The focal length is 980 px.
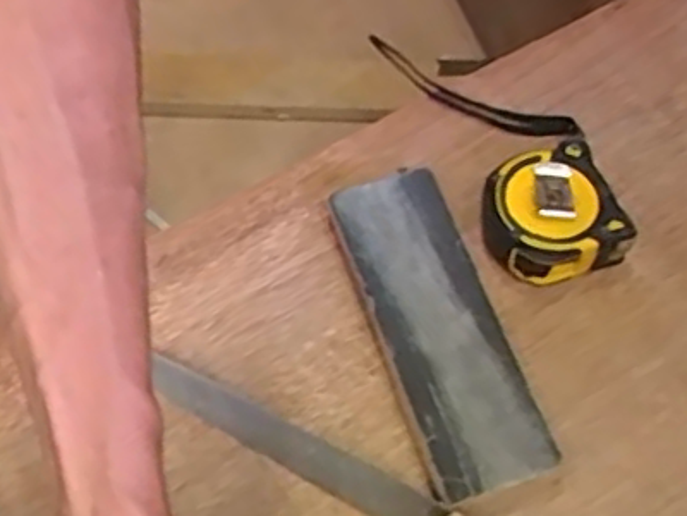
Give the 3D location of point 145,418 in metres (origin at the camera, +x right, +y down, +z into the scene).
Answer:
(-0.064, 0.052, 0.317)

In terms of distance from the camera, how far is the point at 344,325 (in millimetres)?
513

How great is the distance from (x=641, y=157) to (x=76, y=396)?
0.407 meters

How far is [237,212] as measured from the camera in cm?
55.1

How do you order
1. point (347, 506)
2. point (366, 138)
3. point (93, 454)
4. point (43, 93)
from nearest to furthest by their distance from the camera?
1. point (43, 93)
2. point (93, 454)
3. point (347, 506)
4. point (366, 138)

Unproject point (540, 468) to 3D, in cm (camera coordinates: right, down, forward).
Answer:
(9.1, 9.7, 45.4)

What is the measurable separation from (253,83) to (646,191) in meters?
0.599

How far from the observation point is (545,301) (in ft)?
1.741

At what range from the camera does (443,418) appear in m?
0.461

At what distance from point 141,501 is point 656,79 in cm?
45.6

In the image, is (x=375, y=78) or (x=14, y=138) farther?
(x=375, y=78)

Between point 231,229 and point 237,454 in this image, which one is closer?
point 237,454

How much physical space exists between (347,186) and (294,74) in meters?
0.585

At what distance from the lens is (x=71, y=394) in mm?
312

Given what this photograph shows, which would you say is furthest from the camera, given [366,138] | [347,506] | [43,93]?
[366,138]

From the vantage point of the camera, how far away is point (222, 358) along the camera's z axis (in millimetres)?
499

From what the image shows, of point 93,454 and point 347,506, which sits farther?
point 347,506

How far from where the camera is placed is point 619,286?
52.8 cm

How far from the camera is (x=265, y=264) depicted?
0.537 meters

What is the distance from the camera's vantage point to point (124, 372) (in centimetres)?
31.3

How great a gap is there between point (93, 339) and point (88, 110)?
72 mm

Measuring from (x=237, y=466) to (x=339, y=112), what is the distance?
0.632 meters

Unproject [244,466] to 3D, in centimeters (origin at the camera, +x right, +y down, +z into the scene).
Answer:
(-4.8, 10.1, 47.4)
